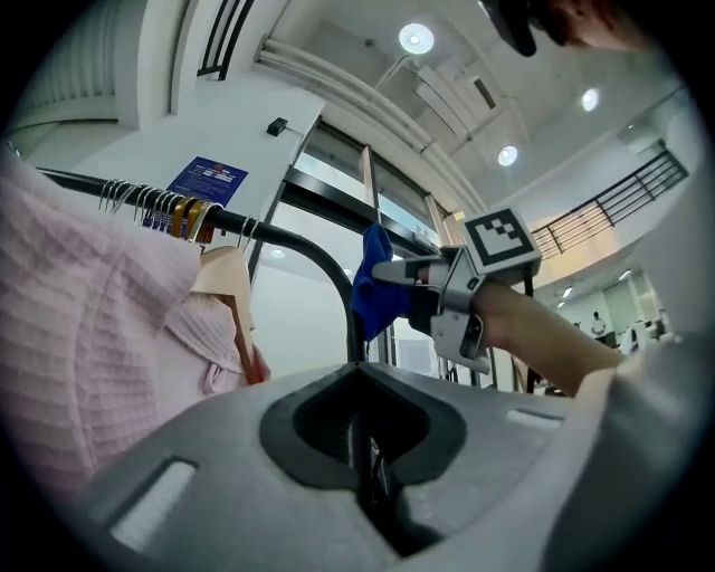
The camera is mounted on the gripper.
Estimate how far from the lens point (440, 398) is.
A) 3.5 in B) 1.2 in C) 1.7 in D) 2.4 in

D) 2.4 in

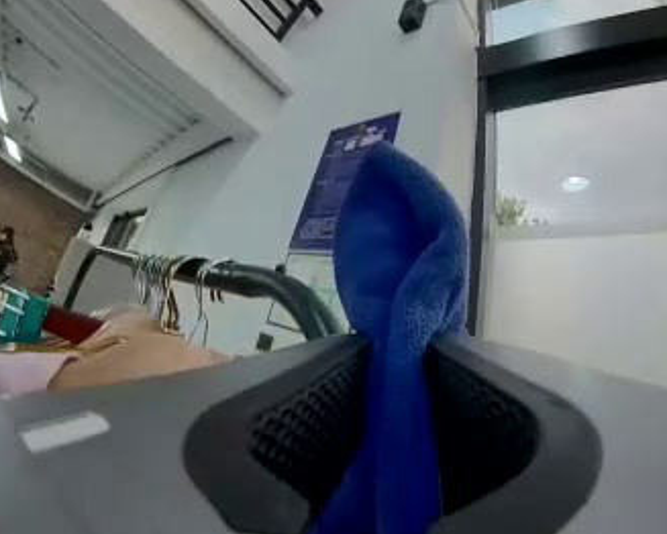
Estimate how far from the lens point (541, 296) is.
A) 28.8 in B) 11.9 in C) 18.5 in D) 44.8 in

A) 28.8 in

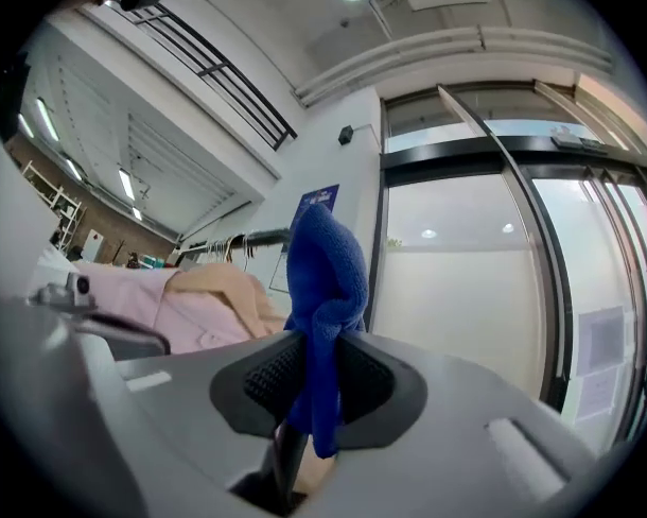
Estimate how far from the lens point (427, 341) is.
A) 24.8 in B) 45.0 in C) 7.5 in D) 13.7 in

A) 24.8 in

